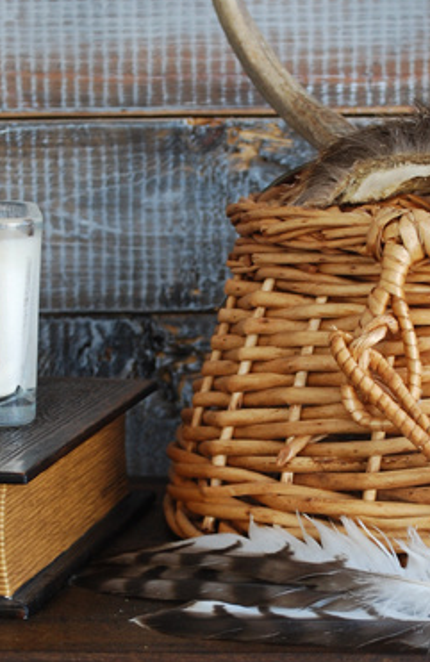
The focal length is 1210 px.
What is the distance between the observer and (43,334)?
1167 mm

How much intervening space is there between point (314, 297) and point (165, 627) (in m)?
0.23

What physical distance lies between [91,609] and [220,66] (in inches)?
23.3

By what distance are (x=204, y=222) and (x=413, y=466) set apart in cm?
49

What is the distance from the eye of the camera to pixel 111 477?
907 millimetres

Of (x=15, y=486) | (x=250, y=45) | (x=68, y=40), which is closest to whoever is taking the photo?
(x=15, y=486)

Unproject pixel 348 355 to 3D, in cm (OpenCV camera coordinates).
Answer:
(8, 1, 69)

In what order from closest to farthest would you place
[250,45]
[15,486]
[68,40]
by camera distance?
[15,486] → [250,45] → [68,40]

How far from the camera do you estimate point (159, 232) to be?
3.81 feet

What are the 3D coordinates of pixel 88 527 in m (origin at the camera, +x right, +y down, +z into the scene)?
(-0.09, 0.14, 0.85)

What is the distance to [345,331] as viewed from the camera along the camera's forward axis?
0.74 meters

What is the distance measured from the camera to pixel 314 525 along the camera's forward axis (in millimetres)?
726

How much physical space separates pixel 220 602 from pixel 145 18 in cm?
63

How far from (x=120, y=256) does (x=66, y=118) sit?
136 mm

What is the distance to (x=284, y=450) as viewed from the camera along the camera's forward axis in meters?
0.76

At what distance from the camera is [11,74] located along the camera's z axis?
3.81 feet

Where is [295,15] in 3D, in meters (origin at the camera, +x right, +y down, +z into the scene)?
(0.07, -0.29, 1.14)

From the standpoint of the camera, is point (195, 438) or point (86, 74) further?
point (86, 74)

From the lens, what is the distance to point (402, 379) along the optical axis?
700 mm

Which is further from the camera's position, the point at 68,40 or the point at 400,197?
the point at 68,40

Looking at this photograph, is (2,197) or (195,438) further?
(2,197)

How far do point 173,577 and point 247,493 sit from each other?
2.8 inches

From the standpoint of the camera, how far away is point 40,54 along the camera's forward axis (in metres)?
1.16
